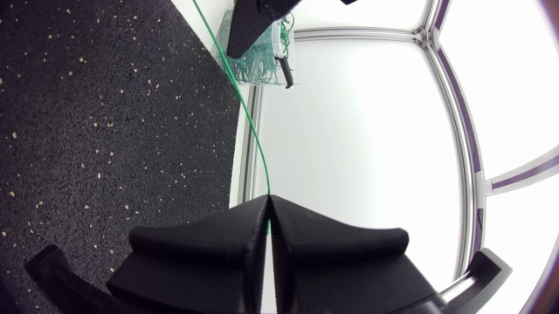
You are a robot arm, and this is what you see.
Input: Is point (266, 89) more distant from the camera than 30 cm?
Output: Yes.
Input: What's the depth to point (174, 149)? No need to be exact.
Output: Approx. 30 cm.
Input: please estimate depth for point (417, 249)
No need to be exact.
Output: Approx. 42 cm.
